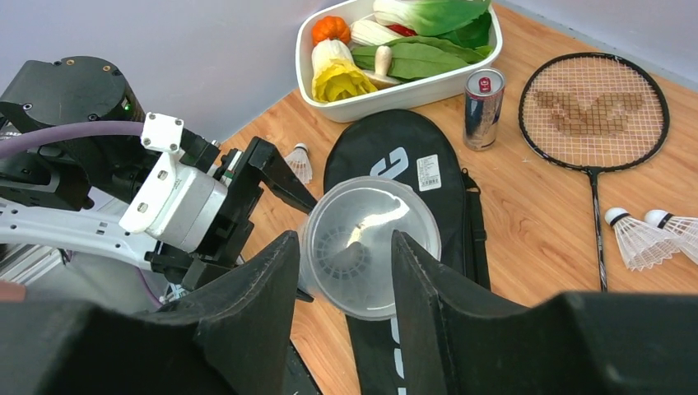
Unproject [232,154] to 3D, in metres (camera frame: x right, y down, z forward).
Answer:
(-0.081, -0.030, 0.253)

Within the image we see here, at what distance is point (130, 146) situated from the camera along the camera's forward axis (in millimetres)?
240

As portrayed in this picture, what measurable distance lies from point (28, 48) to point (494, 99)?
66.4cm

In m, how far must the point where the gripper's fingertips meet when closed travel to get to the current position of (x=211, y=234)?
0.15

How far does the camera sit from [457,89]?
0.61 meters

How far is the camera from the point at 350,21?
0.73 m

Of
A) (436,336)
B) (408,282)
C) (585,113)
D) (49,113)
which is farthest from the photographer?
(585,113)

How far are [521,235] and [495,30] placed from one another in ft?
1.12

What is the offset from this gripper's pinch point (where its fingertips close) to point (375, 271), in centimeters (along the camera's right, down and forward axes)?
(2.0, 1.8, 1.7)

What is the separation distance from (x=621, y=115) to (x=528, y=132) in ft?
0.44

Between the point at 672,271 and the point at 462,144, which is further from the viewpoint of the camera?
the point at 462,144

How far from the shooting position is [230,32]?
0.66 metres

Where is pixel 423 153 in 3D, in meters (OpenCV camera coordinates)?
(0.128, -0.069, 0.583)

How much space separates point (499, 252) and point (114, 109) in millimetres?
473

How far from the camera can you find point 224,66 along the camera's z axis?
0.69 metres

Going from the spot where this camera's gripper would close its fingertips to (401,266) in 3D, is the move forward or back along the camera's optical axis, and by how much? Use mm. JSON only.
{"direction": "back", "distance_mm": 32}

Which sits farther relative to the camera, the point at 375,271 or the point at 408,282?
the point at 375,271

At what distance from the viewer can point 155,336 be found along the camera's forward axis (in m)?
0.04

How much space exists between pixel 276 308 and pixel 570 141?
1.894ft

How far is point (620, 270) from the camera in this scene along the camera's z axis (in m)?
0.45

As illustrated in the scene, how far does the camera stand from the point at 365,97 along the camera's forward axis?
0.59m

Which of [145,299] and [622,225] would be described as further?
[145,299]

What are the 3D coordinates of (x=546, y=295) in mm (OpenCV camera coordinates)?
(260, 130, 454)

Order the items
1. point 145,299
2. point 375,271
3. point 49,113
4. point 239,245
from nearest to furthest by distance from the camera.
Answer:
point 375,271 → point 49,113 → point 239,245 → point 145,299

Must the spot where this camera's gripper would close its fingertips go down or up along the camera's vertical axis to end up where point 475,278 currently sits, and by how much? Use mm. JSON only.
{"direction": "down", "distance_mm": 96}

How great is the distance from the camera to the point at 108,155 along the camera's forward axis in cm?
24.0

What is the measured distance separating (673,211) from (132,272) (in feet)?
2.79
